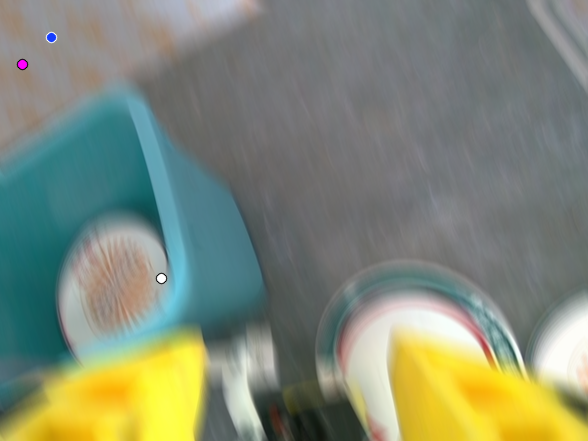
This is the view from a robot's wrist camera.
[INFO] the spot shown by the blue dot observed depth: 19.9 inches
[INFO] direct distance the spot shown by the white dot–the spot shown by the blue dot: 15.4 inches
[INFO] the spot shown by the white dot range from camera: 16.4 inches
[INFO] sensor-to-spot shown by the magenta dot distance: 20.9 inches
